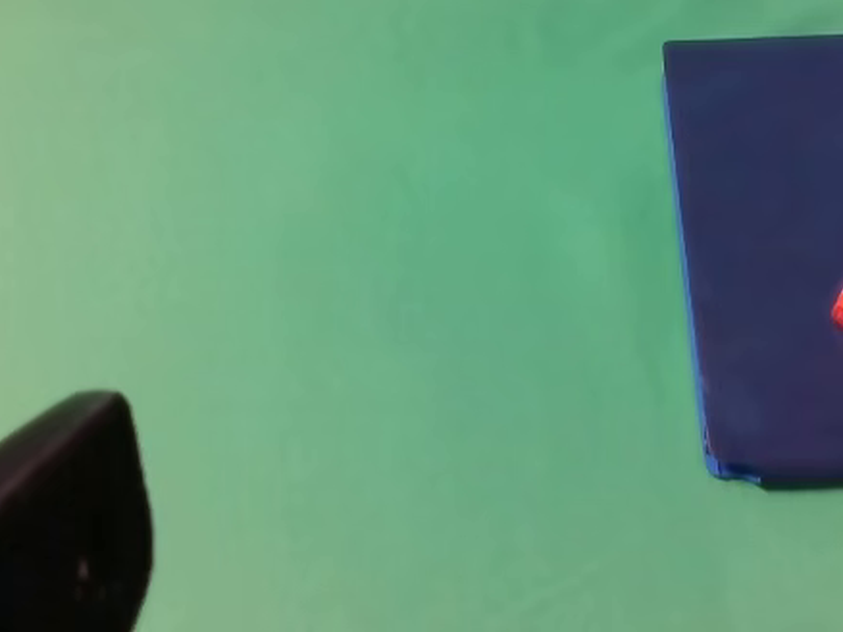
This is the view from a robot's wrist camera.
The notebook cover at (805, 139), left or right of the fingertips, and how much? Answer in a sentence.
The horizontal offset in the image from the tool tip to the notebook cover at (805, 139) is 7.7 centimeters right.

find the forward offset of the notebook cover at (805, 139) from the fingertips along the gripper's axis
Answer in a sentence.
The axial distance from the jaws to the notebook cover at (805, 139) is 27.4 centimeters.

